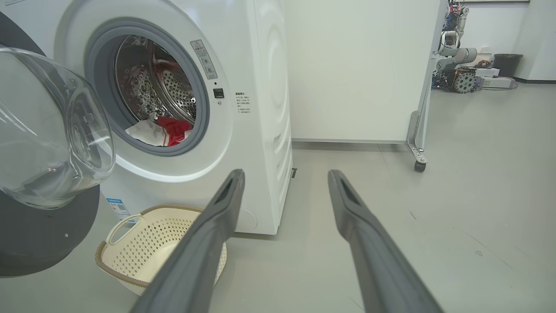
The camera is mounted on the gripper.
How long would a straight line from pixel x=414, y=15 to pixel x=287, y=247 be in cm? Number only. 95.0
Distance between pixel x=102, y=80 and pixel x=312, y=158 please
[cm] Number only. 87.3
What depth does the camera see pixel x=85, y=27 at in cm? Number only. 44.6
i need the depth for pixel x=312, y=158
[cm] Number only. 111.7
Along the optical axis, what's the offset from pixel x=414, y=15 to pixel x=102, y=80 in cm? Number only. -24.5
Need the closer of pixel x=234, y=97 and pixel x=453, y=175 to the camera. pixel x=234, y=97
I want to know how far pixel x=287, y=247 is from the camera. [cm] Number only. 66.4
